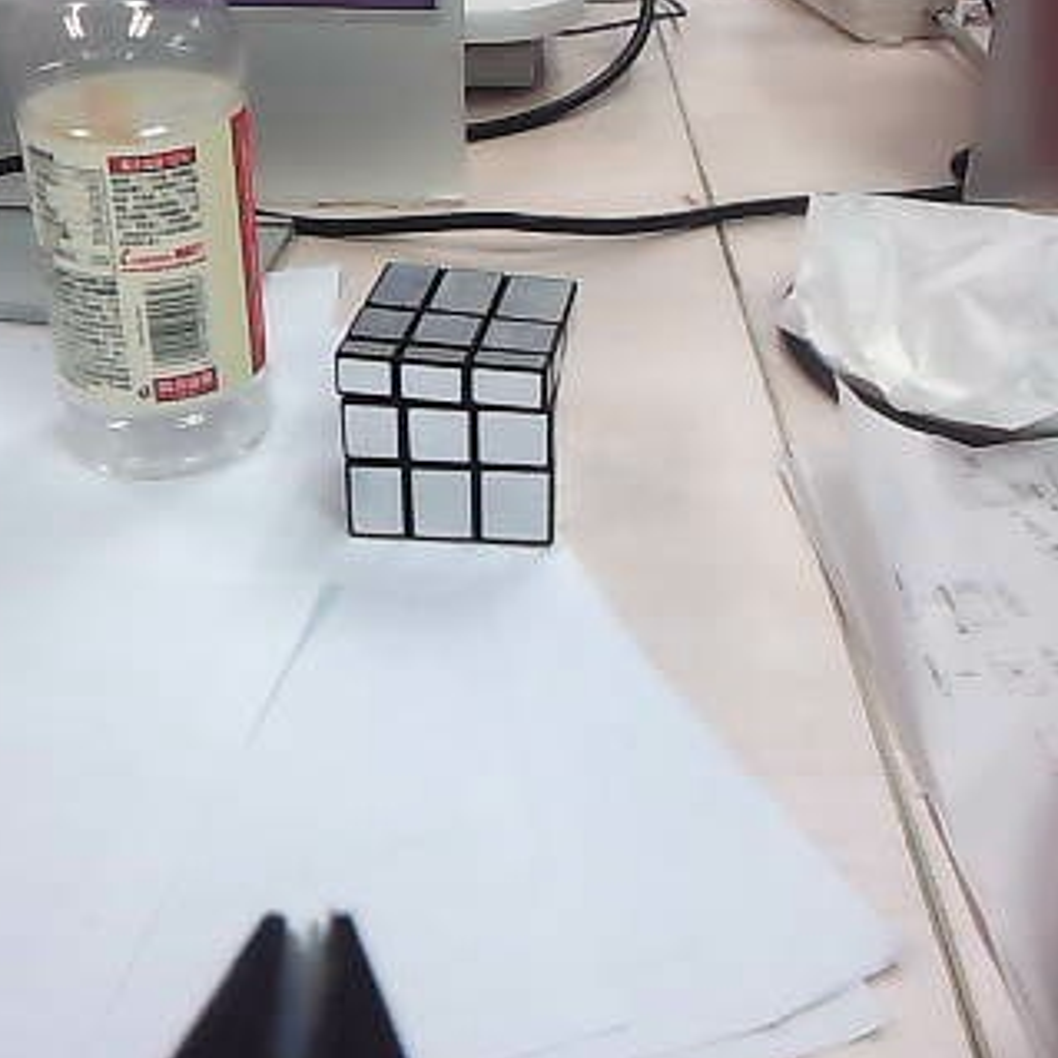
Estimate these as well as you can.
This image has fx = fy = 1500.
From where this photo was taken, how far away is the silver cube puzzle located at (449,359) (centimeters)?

approx. 39.5 cm

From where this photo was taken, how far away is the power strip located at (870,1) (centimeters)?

approx. 80.8 cm

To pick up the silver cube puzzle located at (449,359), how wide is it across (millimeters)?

approx. 58 mm

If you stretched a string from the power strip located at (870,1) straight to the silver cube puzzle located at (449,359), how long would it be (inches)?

approx. 20.0 in

